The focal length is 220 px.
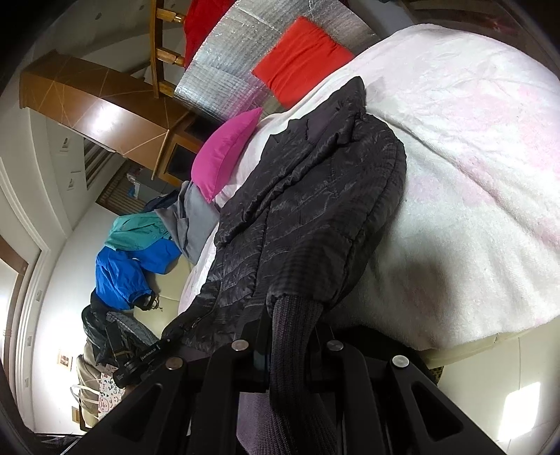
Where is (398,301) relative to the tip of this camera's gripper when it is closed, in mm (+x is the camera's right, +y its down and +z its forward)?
(100, 12, 38)

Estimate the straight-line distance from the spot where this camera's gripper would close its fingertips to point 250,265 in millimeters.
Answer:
239

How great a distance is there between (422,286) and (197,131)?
1281mm

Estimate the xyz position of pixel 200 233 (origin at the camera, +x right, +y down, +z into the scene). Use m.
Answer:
(-0.359, -0.056, 0.885)

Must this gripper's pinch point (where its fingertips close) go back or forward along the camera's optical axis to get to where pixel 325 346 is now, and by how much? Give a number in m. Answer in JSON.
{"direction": "back", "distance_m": 0.048}

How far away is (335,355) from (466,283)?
13.3cm

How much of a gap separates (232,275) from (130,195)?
4.691 meters

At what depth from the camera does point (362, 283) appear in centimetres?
20.4

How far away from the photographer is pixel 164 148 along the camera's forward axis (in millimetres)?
1012

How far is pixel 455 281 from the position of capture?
0.426 ft

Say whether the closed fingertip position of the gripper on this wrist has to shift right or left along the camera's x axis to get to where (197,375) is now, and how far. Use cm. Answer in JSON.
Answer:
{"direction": "left", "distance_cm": 3.4}

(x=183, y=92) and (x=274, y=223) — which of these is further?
(x=183, y=92)

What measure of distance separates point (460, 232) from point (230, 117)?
127.2cm

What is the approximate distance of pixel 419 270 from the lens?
15.9 cm

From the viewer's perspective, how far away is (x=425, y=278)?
15.3 cm

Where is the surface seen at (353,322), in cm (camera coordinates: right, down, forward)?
(6.9, 7.4, 19.6)

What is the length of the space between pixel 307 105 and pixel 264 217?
18.62 inches

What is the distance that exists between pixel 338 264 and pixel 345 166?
18.4 centimetres

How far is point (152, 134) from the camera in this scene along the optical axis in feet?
3.089

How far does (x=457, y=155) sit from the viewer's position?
14.7cm

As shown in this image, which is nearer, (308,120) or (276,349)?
(276,349)

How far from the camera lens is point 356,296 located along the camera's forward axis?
0.666ft

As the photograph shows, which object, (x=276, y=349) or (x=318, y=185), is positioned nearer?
(x=276, y=349)

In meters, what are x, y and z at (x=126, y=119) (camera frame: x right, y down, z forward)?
(-0.905, -0.734, 0.823)

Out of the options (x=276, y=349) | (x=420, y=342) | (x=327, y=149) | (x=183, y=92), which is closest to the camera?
(x=276, y=349)

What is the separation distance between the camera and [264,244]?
0.357 metres

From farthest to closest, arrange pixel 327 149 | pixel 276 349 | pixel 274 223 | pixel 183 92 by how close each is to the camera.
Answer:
pixel 183 92, pixel 274 223, pixel 327 149, pixel 276 349
